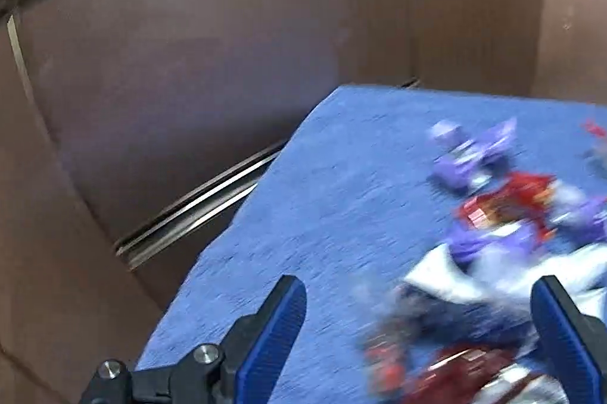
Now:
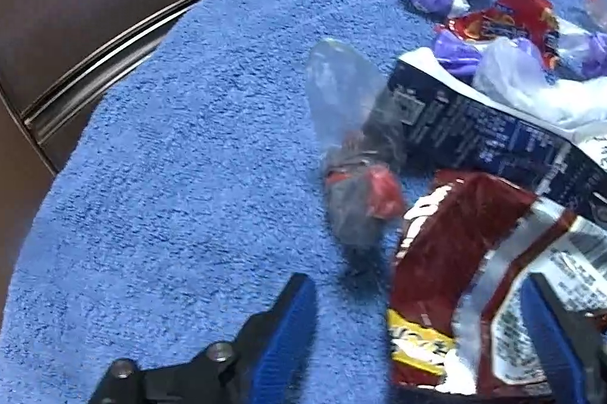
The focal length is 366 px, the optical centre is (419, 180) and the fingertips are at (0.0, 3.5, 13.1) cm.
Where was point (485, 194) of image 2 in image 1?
[468, 367]
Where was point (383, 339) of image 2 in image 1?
out of view
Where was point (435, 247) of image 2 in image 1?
[430, 402]
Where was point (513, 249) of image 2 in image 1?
[485, 401]
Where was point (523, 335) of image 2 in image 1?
out of view
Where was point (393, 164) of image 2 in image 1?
[412, 340]
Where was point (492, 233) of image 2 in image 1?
[471, 391]
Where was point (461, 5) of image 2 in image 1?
[481, 179]
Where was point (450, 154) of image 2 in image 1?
[453, 331]
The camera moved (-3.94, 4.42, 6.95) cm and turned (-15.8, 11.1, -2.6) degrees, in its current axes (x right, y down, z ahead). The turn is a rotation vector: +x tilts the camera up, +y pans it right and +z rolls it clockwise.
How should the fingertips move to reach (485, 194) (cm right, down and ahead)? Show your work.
Same point in image 1: (468, 367)
Lens distortion: noticeable, but triangulation still works here
Without the rotation = (468, 367) rotated by (15.8, -11.1, 2.6) degrees = (390, 252)
Shift in x = 390 − 485 = -95 px
Pixels from centre = 390 − 419 = -29 px
Depth = (focal length × move right − pixels from centre × move ahead) ÷ shift = (366 × (-3.94) − (-29) × 6.95) ÷ (-95) = (-1442.04 − (-201.55)) ÷ (-95) = -1240.49 ÷ (-95) = 13.1 cm
Right of the camera = (x − centre x) × depth ÷ focal length = (485 − 419) × 13.1 ÷ 366 = 2.4 cm
Down from the camera = (y − centre y) × depth ÷ focal length = (194 − 180) × 13.1 ÷ 366 = 0.5 cm
From the fingertips = (right, down, depth) − fingertips = (2.4, 0.5, 13.1) − (0.0, 3.5, 13.1) = (2.4, -3.0, 0.0) cm
Between the fingers? no
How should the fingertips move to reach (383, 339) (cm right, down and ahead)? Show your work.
Same point in image 1: out of view, so can't triangulate
Estimated depth ≈ 12.5 cm
Right of the camera ≈ -1.3 cm
Down from the camera ≈ 5.8 cm
From the fingertips = (right, down, depth) − fingertips = (-1.3, 5.8, 12.5) − (0.0, 3.5, 13.1) = (-1.3, 2.3, -0.6) cm
Between the fingers? no
